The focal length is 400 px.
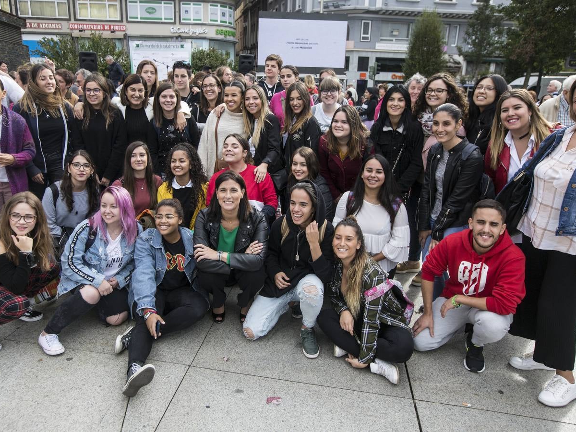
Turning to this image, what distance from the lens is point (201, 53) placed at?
29.9m

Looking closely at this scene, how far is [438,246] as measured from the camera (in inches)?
114

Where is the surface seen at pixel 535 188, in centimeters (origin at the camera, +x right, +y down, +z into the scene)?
(159, -18, 260)

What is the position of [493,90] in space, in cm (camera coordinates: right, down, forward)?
(180, -110, 356)

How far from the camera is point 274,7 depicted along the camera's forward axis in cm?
4744

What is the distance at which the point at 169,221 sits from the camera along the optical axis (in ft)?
9.86

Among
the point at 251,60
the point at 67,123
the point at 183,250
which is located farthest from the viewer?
the point at 251,60

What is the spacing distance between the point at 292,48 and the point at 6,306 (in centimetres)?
1217

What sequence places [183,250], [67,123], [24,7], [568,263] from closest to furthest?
[568,263]
[183,250]
[67,123]
[24,7]

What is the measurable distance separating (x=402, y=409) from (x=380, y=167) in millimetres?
1780

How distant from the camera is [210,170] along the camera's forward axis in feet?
14.1

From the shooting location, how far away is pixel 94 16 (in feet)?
122

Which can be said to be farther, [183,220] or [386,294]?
[183,220]

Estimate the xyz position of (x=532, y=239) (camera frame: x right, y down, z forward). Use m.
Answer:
(1.58, 0.15, 2.63)

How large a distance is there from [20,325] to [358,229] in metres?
2.75

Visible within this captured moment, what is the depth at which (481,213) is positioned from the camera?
267 centimetres

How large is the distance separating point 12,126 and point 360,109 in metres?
9.18

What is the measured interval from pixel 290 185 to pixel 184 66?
8.99ft

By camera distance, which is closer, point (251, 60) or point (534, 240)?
point (534, 240)

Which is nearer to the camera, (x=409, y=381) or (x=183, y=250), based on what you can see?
(x=409, y=381)

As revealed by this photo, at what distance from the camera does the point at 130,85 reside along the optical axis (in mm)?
4149

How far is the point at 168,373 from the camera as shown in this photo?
2605 mm

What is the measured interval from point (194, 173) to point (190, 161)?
0.39 ft
